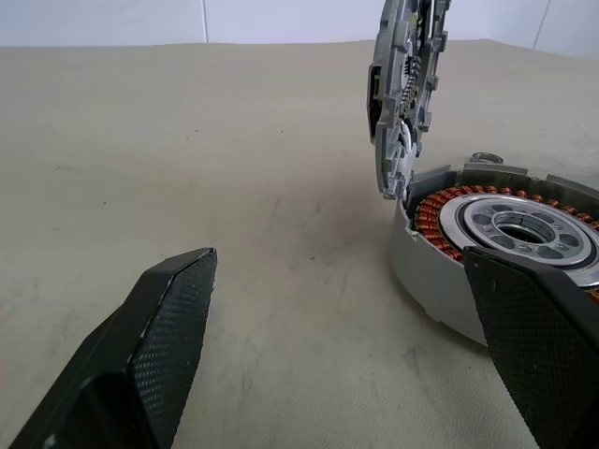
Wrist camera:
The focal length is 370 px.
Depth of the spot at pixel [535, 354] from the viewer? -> 7.0 cm
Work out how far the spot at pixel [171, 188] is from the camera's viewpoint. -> 20.5 cm
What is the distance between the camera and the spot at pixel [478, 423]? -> 10.1 cm
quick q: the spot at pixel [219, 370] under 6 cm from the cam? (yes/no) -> No
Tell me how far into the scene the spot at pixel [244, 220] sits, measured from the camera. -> 18.2 cm
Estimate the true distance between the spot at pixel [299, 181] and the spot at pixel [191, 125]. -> 12.0 cm
